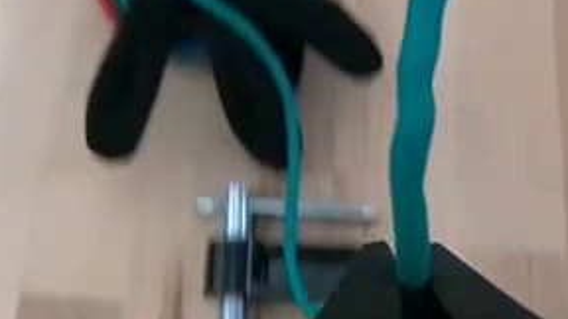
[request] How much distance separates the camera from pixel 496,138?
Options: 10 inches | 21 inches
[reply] 10 inches
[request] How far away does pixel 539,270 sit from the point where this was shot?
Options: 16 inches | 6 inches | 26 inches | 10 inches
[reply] 10 inches
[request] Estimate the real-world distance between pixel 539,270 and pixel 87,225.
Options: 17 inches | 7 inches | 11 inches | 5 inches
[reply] 7 inches
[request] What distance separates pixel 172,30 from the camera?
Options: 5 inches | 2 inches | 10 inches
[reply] 10 inches
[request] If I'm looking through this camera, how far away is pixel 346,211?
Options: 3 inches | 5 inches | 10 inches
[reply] 10 inches
